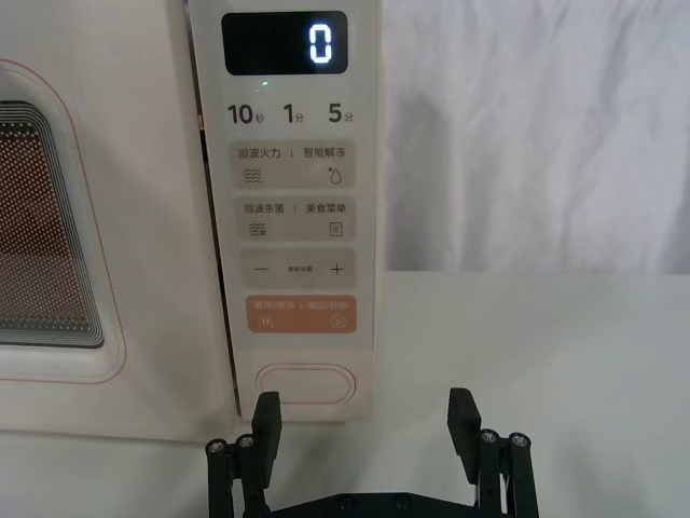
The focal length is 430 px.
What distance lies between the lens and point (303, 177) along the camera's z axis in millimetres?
199

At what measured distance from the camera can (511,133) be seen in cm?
51.1

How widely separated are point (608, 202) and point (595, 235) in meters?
0.045

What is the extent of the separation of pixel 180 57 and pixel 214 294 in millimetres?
114

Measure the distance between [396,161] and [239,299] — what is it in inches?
14.32

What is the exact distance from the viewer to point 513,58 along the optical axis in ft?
1.583

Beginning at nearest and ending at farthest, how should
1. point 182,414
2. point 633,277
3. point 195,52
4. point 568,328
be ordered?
point 195,52 < point 182,414 < point 568,328 < point 633,277

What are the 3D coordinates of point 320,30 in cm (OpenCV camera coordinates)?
(-1.0, -9.6, 17.6)

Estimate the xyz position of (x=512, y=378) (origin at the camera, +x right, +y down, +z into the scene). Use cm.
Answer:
(12.5, 8.7, 31.5)

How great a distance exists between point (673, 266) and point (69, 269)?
66.3 centimetres

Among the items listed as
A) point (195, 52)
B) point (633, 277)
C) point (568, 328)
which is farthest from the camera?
point (633, 277)

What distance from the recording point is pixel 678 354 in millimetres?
340

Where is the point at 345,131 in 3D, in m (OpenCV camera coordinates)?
(0.001, -0.059, 0.191)

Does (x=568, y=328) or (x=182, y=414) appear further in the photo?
(x=568, y=328)

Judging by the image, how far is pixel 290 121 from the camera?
190 millimetres

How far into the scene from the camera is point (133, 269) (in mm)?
220

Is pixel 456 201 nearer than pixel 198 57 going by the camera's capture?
No

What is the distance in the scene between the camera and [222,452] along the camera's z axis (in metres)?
0.142

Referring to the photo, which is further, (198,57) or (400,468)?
(400,468)

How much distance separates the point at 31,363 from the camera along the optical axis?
0.245 metres

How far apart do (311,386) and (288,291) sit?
0.205 ft

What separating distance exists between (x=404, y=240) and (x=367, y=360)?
35.2cm

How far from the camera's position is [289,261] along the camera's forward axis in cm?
21.5
